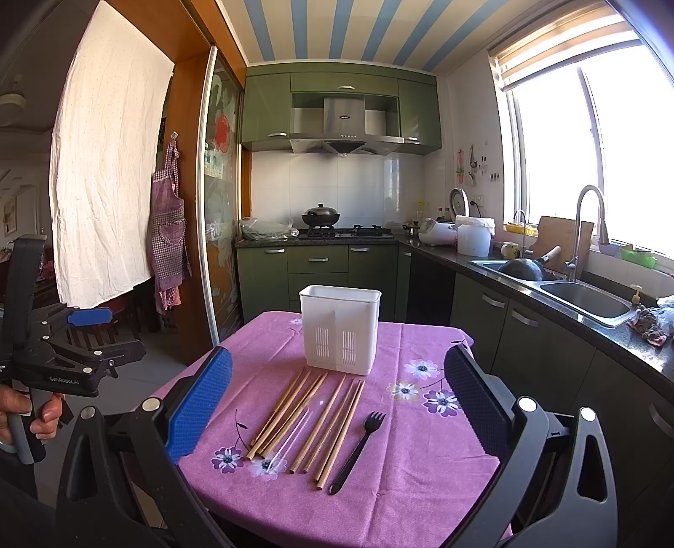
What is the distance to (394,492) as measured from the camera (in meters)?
0.229

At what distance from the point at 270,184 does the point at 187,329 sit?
1.548m

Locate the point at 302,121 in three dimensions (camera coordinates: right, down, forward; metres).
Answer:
(-0.314, -1.533, 2.203)

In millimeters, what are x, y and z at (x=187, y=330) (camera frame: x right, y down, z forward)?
(-978, 349, 1507)

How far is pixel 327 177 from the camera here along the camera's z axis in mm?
2380

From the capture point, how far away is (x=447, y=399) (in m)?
0.393

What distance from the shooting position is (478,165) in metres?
1.622

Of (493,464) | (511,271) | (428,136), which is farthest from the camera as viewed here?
(428,136)

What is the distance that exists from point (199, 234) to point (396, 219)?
6.151ft

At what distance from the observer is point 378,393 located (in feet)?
1.402

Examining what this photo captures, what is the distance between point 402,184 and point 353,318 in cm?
234.6

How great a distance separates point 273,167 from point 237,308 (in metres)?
1.364

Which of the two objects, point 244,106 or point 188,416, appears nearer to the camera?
point 188,416

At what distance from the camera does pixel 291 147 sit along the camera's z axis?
215.5cm

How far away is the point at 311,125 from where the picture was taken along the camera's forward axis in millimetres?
2222

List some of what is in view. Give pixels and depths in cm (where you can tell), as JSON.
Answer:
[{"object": "purple flowered tablecloth", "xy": [421, 463], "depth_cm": 27.0}, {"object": "clear plastic spoon", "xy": [290, 438]}, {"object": "black plastic fork", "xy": [357, 447], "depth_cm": 30.9}, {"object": "sink", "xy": [586, 299]}, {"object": "white slotted utensil caddy", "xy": [338, 333], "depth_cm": 47.0}, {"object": "wok", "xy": [321, 216], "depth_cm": 208.9}]

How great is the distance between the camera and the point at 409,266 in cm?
180.1

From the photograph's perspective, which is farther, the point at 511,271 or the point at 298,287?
the point at 298,287
